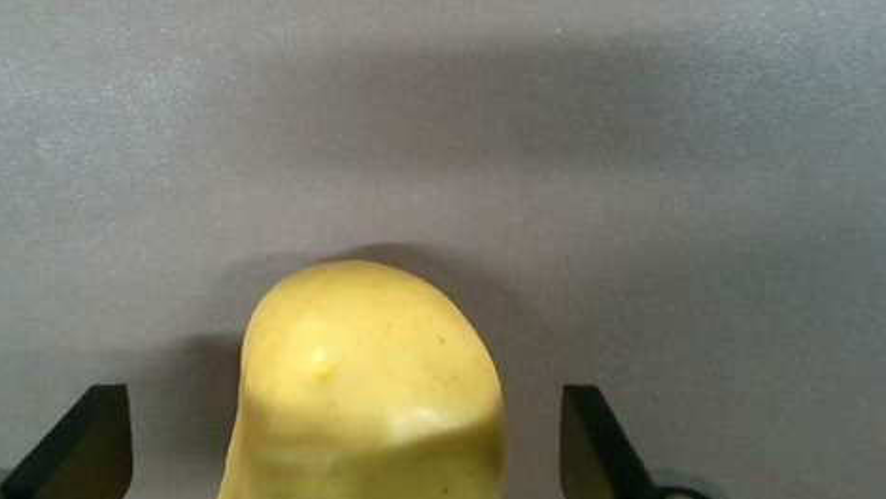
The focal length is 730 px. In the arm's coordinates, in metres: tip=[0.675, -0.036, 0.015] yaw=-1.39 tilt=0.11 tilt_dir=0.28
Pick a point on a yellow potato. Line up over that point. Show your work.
Yellow potato: pixel (359, 424)
Spot straight below the gripper: (346, 434)
Offset right in the image ≈ 0.004 m
Offset up in the image ≈ 0.013 m
Image right, in the arm's axes = (cos(yaw), sin(yaw)) = (cos(-1.39), sin(-1.39)) = (0.180, -0.984)
Image up, in the arm's axes = (-sin(yaw), cos(yaw)) = (0.984, 0.180)
Move = offset right × image right + offset up × image up = 0.004 × (0.180, -0.984) + 0.013 × (0.984, 0.180) = (0.014, -0.002) m
Target = tip + move = (0.675, -0.036) + (0.014, -0.002) = (0.689, -0.038) m
Length of the move = √(0.014² + (-0.002)²) = 0.014 m
Lined up before moving (within 0.02 m)? 0.014 < 0.02, so yes
